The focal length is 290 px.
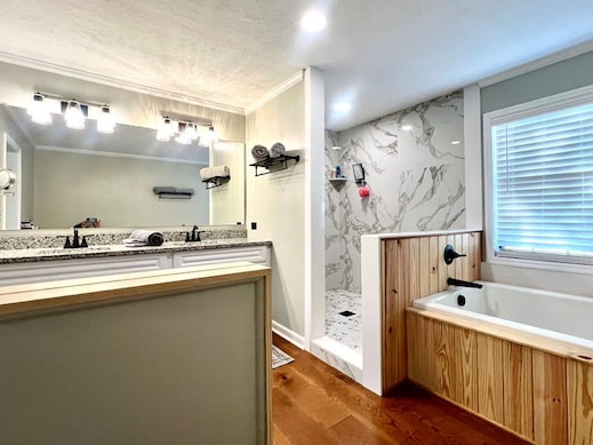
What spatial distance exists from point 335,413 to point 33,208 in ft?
8.81

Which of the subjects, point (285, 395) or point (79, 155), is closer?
point (285, 395)

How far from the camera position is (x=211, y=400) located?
833 mm

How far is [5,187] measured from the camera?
230cm

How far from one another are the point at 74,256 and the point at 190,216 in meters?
1.09

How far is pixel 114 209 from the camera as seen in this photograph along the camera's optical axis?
8.96 ft

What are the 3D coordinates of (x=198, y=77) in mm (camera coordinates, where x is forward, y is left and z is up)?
(2523, 836, 1263)

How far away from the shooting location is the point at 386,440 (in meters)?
1.42

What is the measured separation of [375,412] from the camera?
5.32 ft

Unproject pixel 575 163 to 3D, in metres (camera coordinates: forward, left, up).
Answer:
(1.90, -2.01, 0.43)

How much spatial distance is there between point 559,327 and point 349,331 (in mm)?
1557

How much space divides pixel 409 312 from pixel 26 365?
1.81 metres

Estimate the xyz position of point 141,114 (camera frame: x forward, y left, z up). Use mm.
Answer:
(2779, 1433, 1011)

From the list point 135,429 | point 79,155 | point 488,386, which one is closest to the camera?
point 135,429

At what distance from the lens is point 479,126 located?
2.41 meters

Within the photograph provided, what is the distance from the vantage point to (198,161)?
309cm

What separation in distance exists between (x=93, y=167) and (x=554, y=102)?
3796 mm

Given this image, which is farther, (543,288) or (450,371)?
(543,288)

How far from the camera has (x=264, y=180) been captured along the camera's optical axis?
2.96 m

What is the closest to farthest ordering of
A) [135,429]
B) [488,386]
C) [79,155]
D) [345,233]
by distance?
1. [135,429]
2. [488,386]
3. [79,155]
4. [345,233]

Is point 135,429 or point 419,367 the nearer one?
point 135,429

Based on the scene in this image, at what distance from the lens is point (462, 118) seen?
2566 millimetres

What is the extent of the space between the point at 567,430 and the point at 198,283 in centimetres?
171
